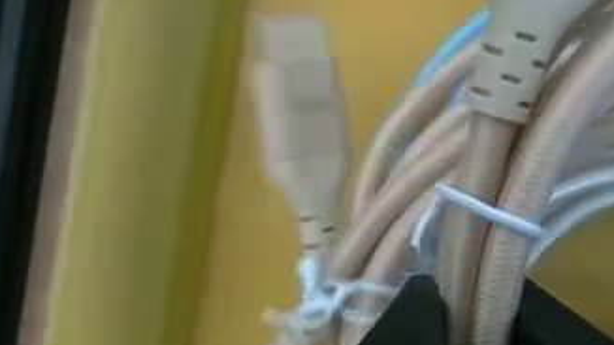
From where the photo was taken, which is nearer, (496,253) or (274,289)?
(496,253)

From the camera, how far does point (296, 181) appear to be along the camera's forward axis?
0.529ft

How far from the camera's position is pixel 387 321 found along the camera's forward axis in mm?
84

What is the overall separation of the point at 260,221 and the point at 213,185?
0.018 metres

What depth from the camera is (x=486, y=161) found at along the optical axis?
87 mm

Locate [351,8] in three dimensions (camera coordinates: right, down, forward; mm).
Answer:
(14, -51, 193)

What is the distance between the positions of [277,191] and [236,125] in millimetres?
25

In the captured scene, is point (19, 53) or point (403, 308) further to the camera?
point (19, 53)

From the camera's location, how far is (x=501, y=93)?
3.38 inches

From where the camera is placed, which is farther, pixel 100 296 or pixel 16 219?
pixel 16 219

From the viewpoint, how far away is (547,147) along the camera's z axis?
3.28 inches

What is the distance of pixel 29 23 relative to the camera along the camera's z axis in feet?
0.611

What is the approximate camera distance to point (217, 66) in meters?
0.191

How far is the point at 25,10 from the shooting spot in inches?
7.27

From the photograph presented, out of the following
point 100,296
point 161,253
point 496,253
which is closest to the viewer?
point 496,253

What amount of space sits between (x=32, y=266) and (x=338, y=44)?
0.114m

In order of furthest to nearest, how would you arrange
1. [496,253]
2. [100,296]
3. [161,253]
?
1. [161,253]
2. [100,296]
3. [496,253]

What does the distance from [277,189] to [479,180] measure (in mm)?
115

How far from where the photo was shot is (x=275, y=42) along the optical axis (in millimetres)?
175

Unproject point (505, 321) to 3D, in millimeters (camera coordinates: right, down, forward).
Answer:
(29, 21, 84)

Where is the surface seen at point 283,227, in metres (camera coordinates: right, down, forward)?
(-0.007, 0.017, 0.196)

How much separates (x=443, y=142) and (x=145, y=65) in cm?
8.2

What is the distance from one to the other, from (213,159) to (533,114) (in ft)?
0.416
